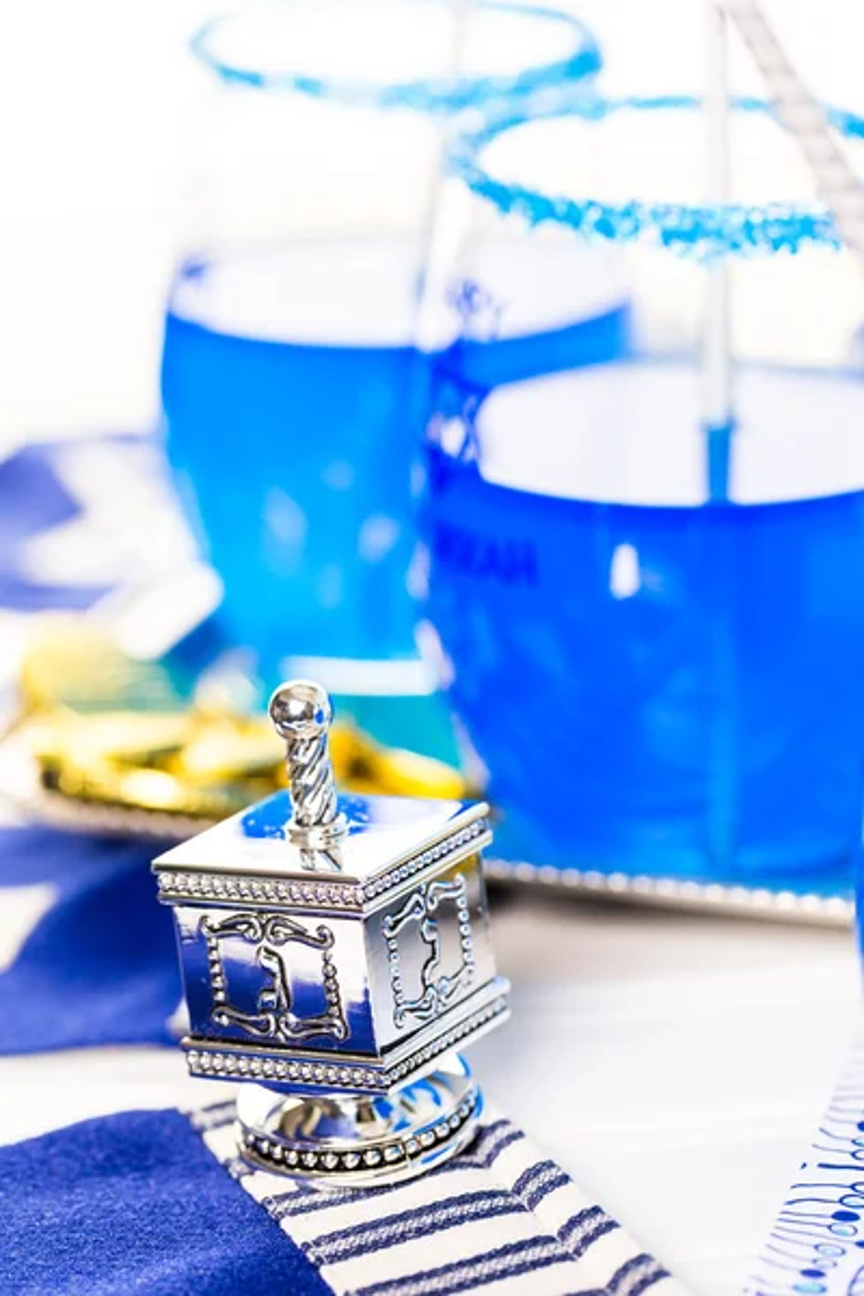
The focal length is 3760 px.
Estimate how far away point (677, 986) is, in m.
0.66
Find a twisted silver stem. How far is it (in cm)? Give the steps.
Location: (307, 754)
Edges: (297, 681), (314, 843)
Size in the image = √((314 - 297)² + (843 - 681)²) = 163 px
Actual size ≈ 2.6 cm
Distance = focal length · actual size / size in the image = 3760 · 2.6 / 163 = 60.0 cm
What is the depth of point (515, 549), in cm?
66.6
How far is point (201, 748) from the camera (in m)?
0.73
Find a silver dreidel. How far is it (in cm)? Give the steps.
Location: (335, 966)
Edges: (297, 681), (366, 1182)
Size in the image = √((366 - 297)² + (1182 - 681)²) = 506 px
Actual size ≈ 8.0 cm
Distance = focal length · actual size / size in the image = 3760 · 8.0 / 506 = 59.4 cm
